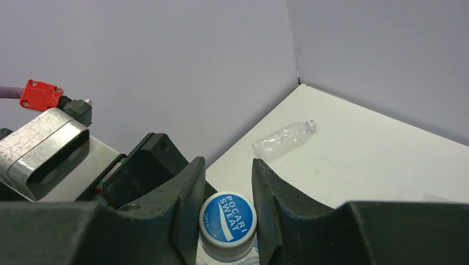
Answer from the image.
How far does the bottle at (293, 134) extend at its longest?
=> 8.7 inches
Could you tell me whether the blue label at (228, 212) would fit into a gap 1.5 inches wide? Write 1 for yes and 0 for no.
=> 1
depth of the blue label at (228, 212)
=> 4.6 inches
Estimate the distance that separates the bottle at (293, 134) and the blue label at (228, 212).
=> 27.9 inches
